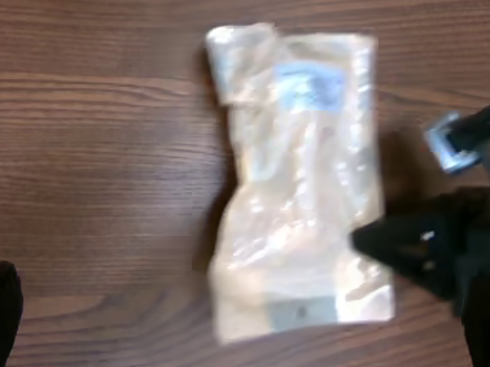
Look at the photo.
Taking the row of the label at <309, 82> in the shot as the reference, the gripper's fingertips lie below it.
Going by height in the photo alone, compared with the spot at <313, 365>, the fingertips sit higher.
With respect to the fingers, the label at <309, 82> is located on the right.
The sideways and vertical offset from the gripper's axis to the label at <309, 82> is 5.7 cm right and 3.3 cm down.
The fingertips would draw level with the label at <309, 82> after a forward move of 24.0 cm.
